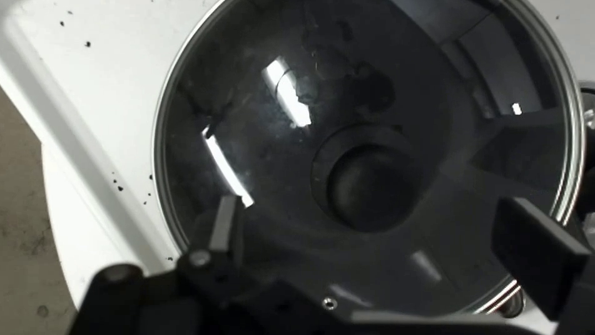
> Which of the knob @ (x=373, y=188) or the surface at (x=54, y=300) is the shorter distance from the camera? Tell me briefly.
The knob @ (x=373, y=188) is in front.
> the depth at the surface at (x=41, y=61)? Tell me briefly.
37.9 centimeters, roughly.
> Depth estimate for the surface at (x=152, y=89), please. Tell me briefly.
38.3 centimeters.
